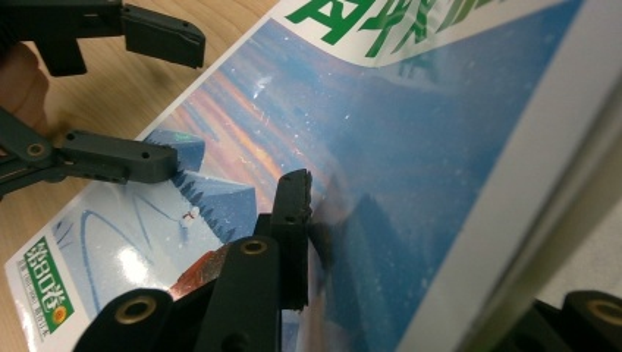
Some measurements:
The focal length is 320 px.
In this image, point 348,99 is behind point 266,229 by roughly 4.7 centimetres.
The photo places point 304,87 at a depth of 14.4 centimetres.
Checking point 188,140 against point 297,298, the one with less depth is point 297,298.
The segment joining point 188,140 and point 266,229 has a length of 8.9 centimetres.
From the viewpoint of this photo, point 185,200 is 14.2 centimetres away.
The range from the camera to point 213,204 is 13.6 centimetres.
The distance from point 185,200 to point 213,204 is 1.5 centimetres.
